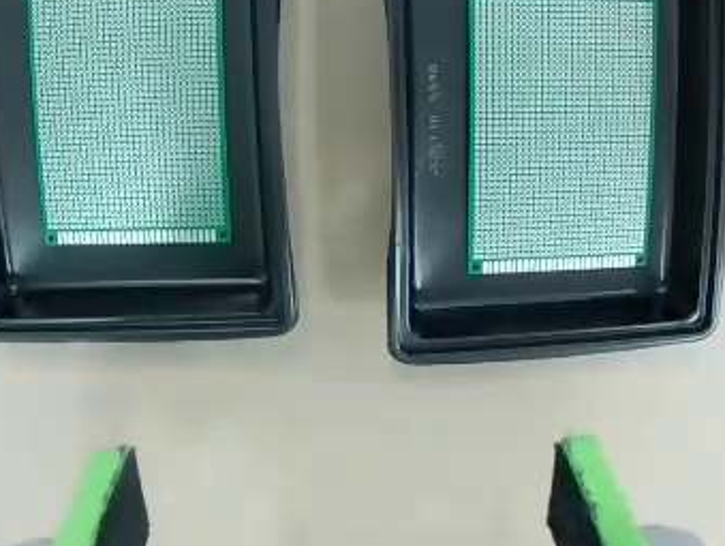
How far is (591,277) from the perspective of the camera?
1.062 feet

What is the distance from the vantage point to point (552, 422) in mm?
347

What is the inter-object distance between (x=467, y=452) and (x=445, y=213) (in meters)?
0.115

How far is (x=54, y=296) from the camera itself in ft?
1.013

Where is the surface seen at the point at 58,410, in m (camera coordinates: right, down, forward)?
(-0.140, 0.065, 0.335)

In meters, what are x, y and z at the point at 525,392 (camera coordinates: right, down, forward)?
(0.073, 0.054, 0.341)

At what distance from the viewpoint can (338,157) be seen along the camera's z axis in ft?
0.997

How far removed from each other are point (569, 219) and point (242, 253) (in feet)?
0.448

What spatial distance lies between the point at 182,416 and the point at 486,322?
0.141m

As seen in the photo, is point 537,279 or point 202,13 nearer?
point 202,13

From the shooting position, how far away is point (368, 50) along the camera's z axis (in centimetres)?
29.1

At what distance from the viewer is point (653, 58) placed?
29.4 cm

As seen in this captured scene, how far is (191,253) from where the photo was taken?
0.312 m

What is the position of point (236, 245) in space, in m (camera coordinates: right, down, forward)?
(-0.051, -0.011, 0.311)

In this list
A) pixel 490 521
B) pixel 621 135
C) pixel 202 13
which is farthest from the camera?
pixel 490 521

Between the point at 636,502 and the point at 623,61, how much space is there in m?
0.217

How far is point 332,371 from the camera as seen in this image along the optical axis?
13.13 inches

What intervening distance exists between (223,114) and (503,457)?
19.9 centimetres

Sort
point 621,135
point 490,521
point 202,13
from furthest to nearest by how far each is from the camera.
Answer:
point 490,521
point 621,135
point 202,13

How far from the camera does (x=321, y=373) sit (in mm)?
333

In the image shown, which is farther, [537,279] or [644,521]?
[644,521]

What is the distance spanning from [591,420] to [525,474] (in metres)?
0.040

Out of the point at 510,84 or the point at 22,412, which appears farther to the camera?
the point at 22,412
